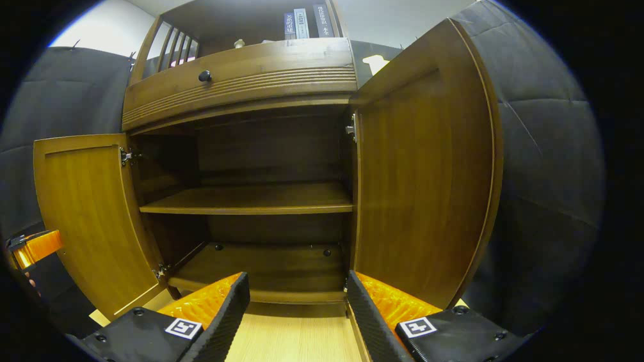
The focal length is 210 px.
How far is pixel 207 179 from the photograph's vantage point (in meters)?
0.72

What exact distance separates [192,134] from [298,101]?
55.1cm

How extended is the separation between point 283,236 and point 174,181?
19.41 inches

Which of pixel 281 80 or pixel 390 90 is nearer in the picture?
pixel 390 90

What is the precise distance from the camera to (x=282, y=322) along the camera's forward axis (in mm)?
465

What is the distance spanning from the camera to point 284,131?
0.69 meters

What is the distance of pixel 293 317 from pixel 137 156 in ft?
2.32

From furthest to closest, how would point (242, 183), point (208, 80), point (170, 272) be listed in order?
point (242, 183)
point (170, 272)
point (208, 80)

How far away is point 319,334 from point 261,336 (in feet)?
0.54

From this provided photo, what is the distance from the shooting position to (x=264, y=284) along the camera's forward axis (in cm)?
52.3

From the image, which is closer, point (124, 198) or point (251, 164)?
point (124, 198)

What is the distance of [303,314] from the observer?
0.51 meters

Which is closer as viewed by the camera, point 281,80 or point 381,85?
point 381,85

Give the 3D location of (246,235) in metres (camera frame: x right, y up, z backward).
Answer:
(-0.317, -0.264, -0.801)

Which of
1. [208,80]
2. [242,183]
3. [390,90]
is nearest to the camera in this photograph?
[390,90]

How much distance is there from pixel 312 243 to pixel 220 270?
1.271 ft

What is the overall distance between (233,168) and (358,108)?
0.56 meters

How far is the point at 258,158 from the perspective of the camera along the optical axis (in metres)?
0.71

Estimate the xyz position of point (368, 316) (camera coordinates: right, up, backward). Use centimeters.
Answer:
(2.8, -8.2, -8.6)

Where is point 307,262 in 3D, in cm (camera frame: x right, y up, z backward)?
(-4.5, -32.2, -66.1)

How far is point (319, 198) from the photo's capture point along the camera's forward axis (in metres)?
0.45

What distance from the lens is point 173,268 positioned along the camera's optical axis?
0.49 metres

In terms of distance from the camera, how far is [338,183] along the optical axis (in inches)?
23.95
